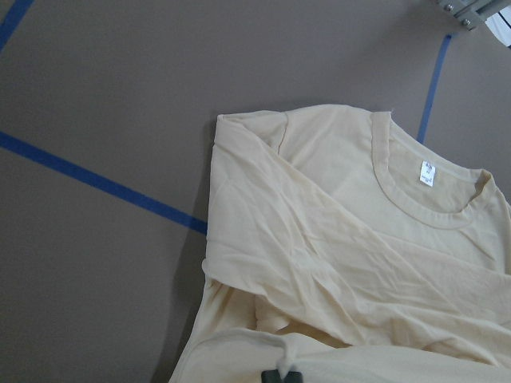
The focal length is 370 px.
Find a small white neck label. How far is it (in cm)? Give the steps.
Location: (428, 169)
Endpoints: (425, 184), (429, 162)
Size in the image = sqrt((429 - 425)^2 + (184 - 162)^2) = 22 px
True size ≈ 2.6 cm
Depth = focal length * true size / size in the image = 370 * 2.6 / 22 = 43.7 cm
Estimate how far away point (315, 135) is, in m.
0.371
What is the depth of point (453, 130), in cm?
45.4
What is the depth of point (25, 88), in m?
0.278
